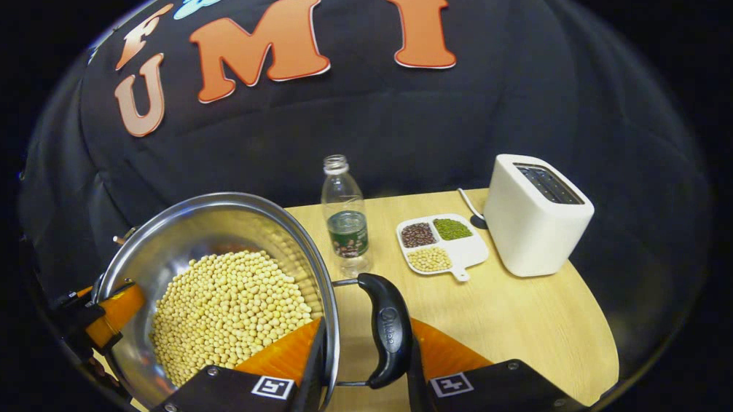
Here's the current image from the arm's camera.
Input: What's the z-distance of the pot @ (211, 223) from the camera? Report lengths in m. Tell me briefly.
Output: Around 0.203 metres.
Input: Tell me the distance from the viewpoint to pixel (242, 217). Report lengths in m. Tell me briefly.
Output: About 0.195 metres.
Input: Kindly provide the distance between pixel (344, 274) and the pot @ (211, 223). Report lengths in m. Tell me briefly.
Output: 0.262 metres
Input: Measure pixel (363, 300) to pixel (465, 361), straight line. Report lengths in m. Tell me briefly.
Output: approx 0.299 metres
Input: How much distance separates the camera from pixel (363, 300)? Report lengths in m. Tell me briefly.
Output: It's 0.349 metres away.
